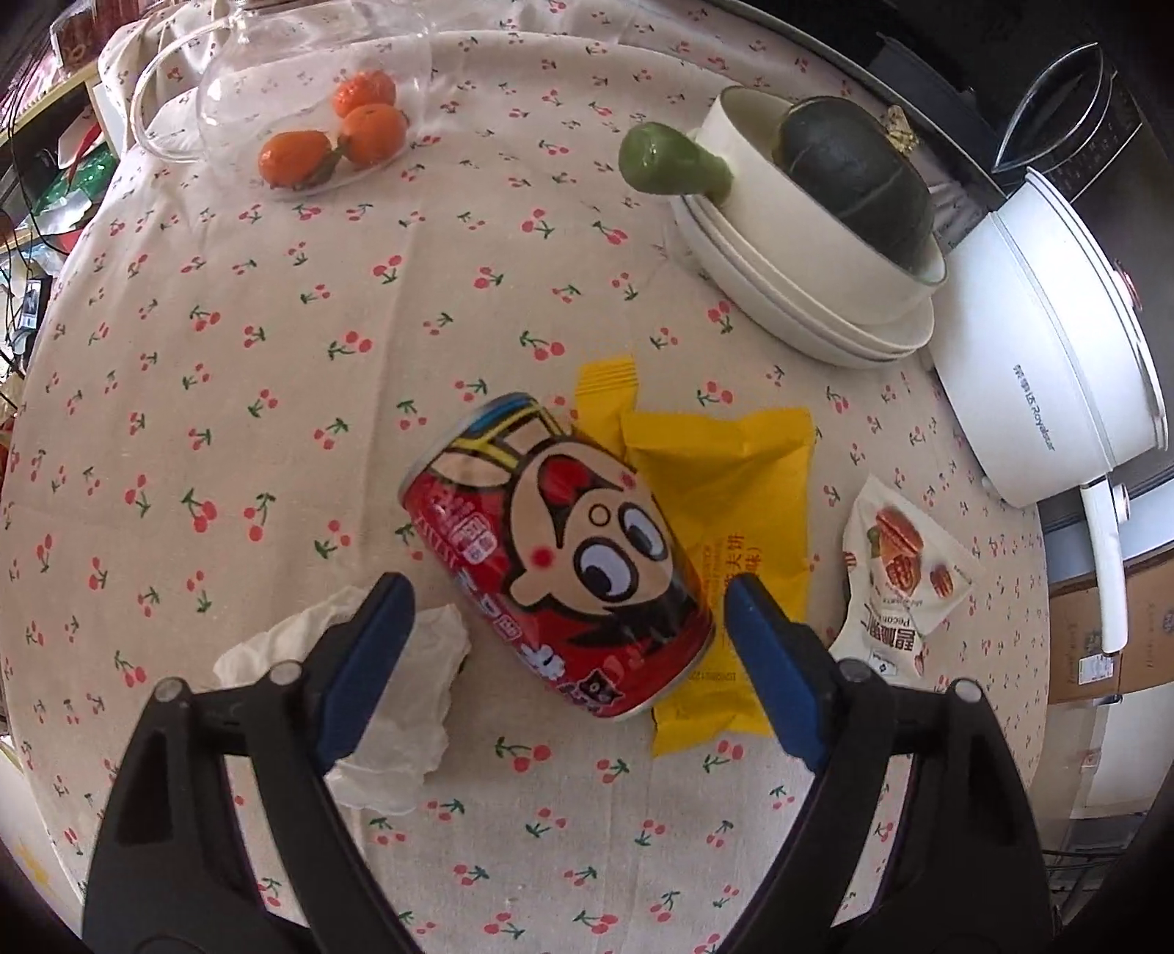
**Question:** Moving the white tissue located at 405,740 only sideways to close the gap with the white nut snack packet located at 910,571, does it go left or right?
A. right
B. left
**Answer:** A

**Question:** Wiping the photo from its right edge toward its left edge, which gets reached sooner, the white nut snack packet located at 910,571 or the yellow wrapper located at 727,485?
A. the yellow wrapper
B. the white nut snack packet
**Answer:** B

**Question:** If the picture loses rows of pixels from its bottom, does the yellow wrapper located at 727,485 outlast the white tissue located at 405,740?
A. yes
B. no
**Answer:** A

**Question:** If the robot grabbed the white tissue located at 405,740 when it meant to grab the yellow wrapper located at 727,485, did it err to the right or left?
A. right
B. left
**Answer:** B

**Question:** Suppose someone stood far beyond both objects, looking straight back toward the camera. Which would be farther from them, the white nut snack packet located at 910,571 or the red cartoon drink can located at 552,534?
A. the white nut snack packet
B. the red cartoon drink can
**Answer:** B

